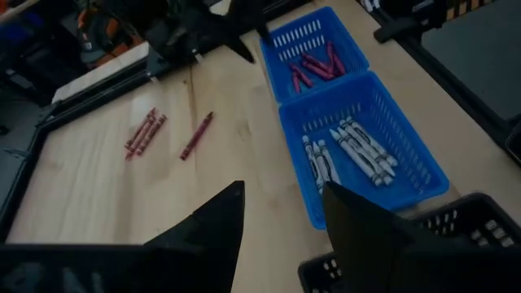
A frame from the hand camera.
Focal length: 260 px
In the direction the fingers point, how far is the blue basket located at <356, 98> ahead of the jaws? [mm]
215 mm

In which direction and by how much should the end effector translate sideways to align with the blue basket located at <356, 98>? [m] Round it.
Right: 0.10 m

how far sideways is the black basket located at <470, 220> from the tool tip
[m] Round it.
Right: 0.16 m

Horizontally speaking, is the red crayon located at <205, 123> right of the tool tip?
No

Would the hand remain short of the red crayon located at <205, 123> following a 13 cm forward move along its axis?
Yes

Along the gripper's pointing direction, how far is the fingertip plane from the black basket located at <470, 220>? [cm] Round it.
8 cm

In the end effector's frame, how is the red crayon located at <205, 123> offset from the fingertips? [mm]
Left: 102 mm, down: 51 mm, forward: 315 mm

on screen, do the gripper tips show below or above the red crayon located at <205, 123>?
Below

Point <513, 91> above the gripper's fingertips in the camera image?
Yes

